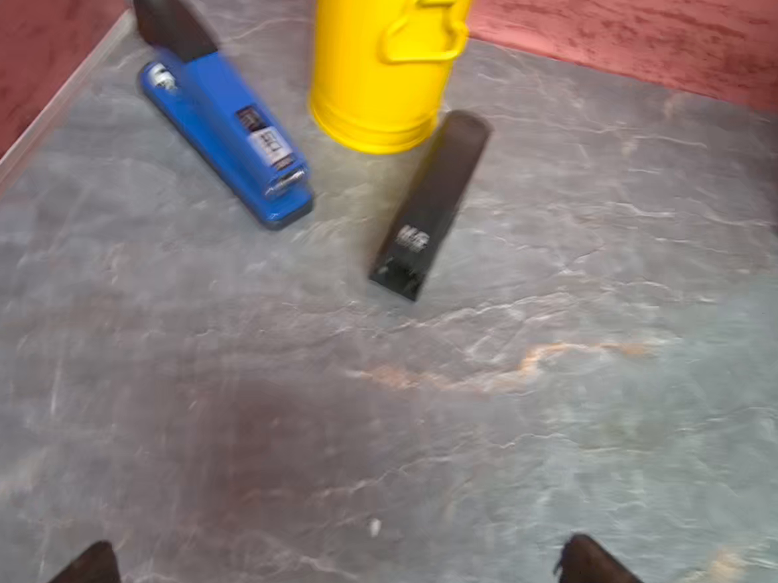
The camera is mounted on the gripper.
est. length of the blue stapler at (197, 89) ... 14.6 cm
